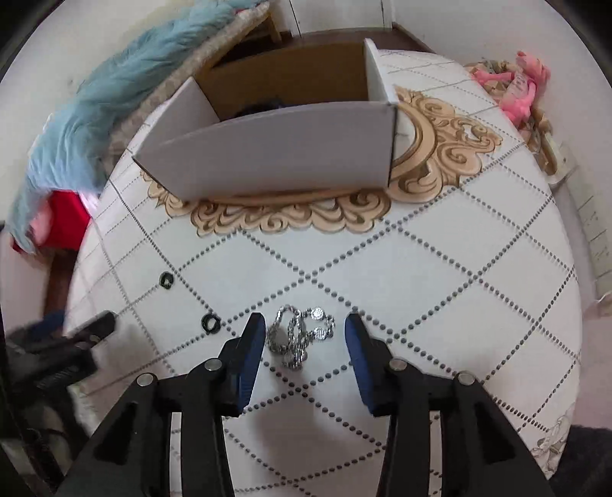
[request] How far does the camera sit from the surface at (211, 307)? I need it in m. Use a full sentence.
[reply] The distance between the lens and the surface at (211, 307) is 0.151 m.
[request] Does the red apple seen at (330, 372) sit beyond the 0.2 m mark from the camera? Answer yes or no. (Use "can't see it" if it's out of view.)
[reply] can't see it
[request] depth of the open cardboard box seen at (275, 161)
I need it in m. Use a full sentence. (Use "can't see it" if it's out of view.)
[reply] The photo places the open cardboard box seen at (275, 161) at a depth of 0.138 m.
[request] If I drew a straight line from the surface at (285, 165) to the surface at (463, 314), how long would it be? I need it in m. Use a full sentence.
[reply] The distance from the surface at (285, 165) to the surface at (463, 314) is 0.143 m.
